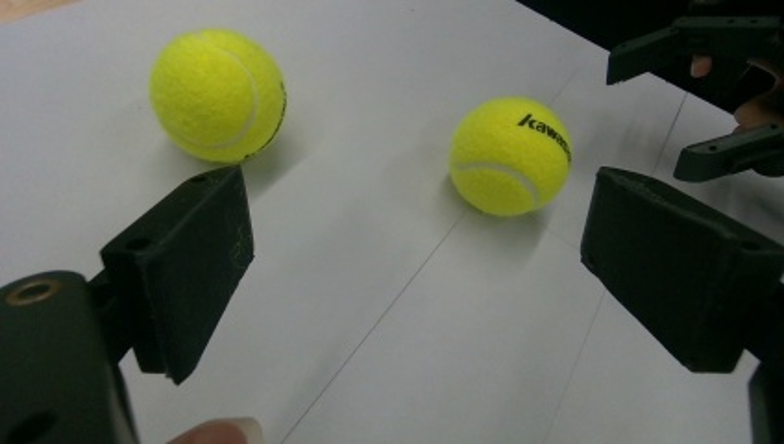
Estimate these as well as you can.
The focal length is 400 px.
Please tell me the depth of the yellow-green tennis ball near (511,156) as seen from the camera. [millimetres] About 199 millimetres
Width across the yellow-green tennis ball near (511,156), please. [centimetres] About 6.2 centimetres
